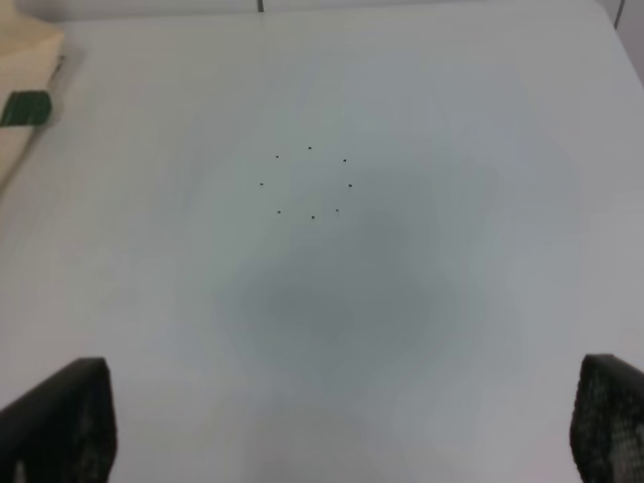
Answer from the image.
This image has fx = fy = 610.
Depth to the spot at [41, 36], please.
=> Roughly 67.8 cm
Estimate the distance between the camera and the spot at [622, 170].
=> Roughly 51.6 cm
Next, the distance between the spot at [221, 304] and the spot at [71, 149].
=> Roughly 24.7 cm
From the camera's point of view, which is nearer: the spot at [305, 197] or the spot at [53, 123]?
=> The spot at [305, 197]
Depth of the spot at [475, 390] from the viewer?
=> Roughly 39.1 cm
